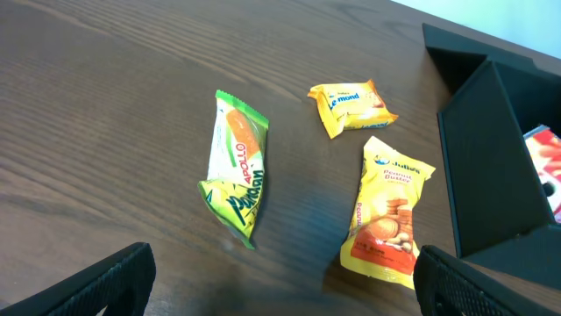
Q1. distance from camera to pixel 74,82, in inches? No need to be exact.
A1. It's roughly 10 in from the lens.

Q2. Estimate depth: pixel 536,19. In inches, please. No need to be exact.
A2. Around 20 in.

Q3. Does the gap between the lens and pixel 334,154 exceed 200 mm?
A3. yes

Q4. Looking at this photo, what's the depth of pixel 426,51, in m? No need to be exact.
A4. It's about 0.43 m away.

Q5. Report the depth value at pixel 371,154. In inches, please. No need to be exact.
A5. Looks like 10 in.

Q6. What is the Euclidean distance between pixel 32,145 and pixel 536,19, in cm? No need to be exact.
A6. Somewhere around 74 cm.

